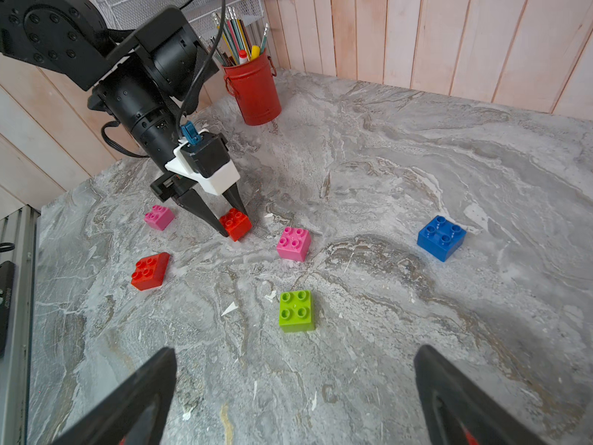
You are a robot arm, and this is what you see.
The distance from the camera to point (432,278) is 0.25 m.
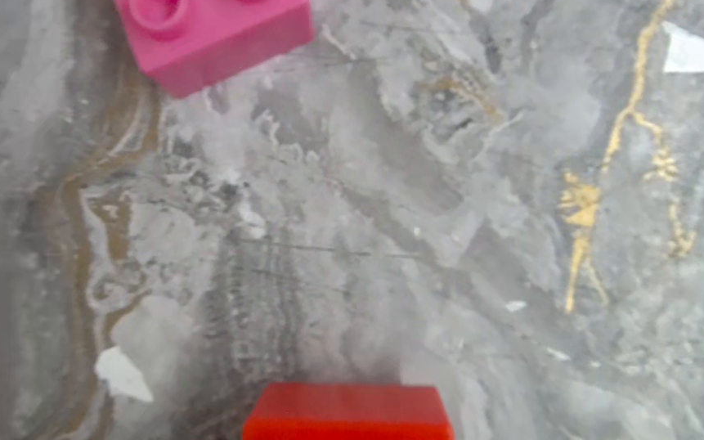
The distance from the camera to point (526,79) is 0.11 m.
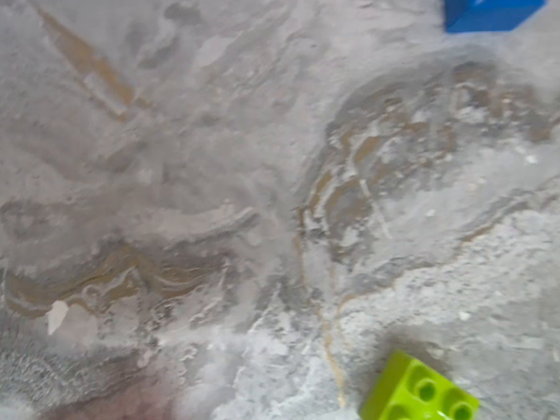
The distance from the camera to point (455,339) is 0.18 m.
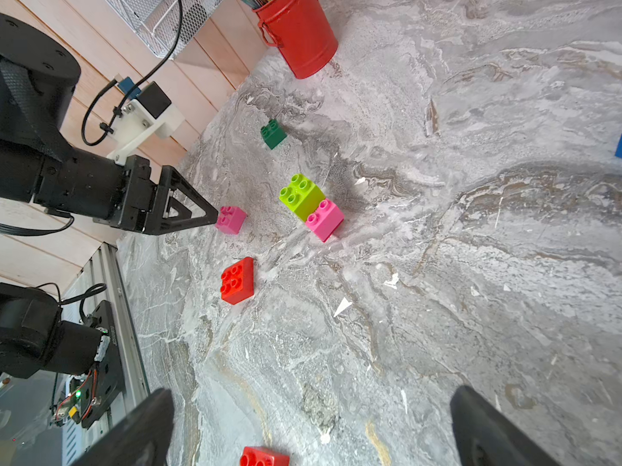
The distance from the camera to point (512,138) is 0.25 m.
